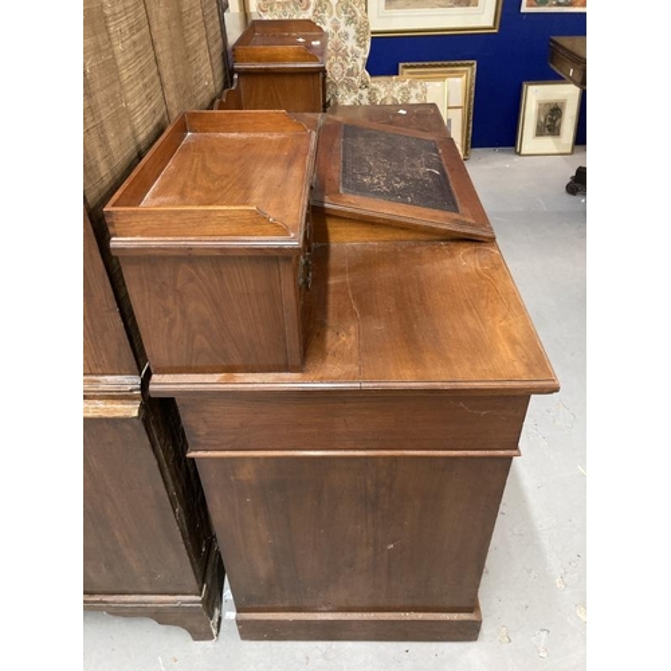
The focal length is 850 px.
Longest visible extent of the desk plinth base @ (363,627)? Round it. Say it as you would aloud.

two feet

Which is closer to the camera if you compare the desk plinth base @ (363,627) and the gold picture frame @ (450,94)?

the desk plinth base

